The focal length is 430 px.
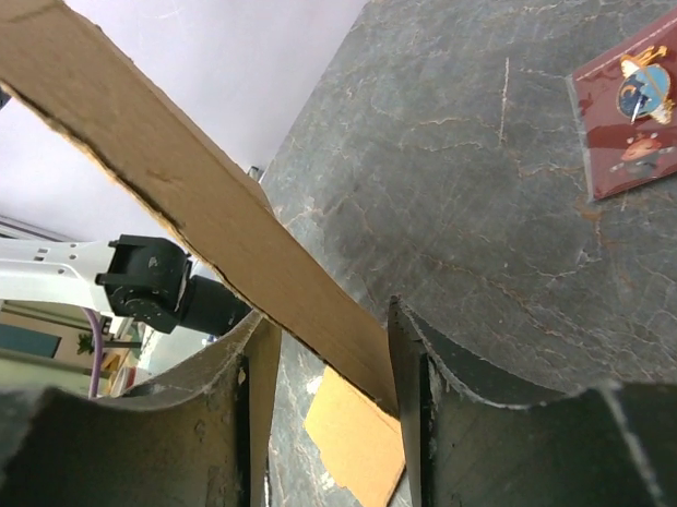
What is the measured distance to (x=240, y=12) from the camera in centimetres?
58.3

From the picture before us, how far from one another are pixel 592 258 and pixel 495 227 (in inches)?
2.32

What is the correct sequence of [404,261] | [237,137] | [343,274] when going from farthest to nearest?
[237,137] → [343,274] → [404,261]

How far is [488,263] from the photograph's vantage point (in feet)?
0.742

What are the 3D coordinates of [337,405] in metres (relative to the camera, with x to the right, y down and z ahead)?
(0.000, 0.104, 0.292)

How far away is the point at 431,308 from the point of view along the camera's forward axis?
25.0 cm

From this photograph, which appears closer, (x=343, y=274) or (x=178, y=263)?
(x=343, y=274)

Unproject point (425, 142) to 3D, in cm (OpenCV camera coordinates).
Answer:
(6.4, -8.3, 31.7)

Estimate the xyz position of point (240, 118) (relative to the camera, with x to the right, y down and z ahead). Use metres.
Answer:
(-0.155, -0.215, 0.677)

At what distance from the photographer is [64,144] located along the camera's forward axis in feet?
2.104

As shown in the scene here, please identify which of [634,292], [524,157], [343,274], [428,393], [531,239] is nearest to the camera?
[428,393]

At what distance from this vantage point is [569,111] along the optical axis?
216 mm

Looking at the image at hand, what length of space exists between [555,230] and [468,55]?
0.173 metres

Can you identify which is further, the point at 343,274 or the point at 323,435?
the point at 343,274

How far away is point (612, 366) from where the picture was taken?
0.519 feet

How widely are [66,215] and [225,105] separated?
0.329 meters

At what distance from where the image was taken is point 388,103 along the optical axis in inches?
15.35

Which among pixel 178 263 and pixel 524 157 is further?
pixel 178 263

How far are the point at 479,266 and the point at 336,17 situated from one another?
0.512 m

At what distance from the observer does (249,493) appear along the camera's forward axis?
0.091 m

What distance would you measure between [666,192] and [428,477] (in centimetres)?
15.2

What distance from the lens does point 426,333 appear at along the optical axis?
0.108 meters

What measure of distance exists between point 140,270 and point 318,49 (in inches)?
16.18
